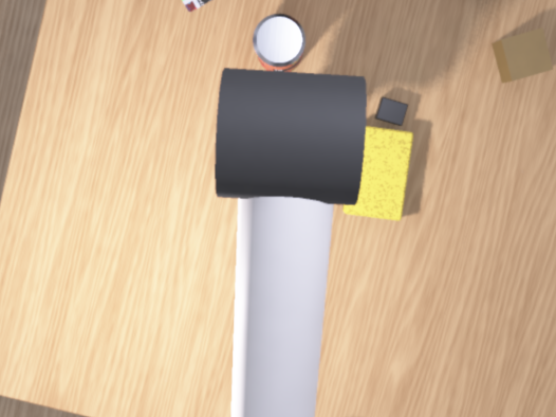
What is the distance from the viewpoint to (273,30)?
0.903 meters

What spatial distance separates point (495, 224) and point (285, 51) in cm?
33.6

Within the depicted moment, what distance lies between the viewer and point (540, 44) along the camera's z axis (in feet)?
3.240

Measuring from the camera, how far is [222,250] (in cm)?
105.8

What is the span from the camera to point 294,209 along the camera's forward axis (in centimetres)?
40.8

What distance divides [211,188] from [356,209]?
17.0 cm

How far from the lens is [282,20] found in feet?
2.961

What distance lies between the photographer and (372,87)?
1.040m

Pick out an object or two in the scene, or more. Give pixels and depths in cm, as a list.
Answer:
- cube (522, 55): 98.9 cm
- can (279, 42): 90.4 cm
- block (391, 111): 102.0 cm
- sponge (383, 174): 101.8 cm

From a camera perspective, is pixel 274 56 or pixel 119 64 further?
pixel 119 64

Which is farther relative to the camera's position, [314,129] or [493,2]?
[493,2]

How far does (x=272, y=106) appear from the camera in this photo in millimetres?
388

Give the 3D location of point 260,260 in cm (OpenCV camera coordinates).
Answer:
(-0.8, 2.5, 42.4)

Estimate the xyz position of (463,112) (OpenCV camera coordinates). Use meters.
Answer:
(0.214, -0.110, 1.042)

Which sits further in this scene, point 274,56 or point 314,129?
point 274,56

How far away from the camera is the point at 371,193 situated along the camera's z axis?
1020mm

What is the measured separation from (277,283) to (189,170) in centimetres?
63.7

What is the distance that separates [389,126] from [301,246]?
0.646 m
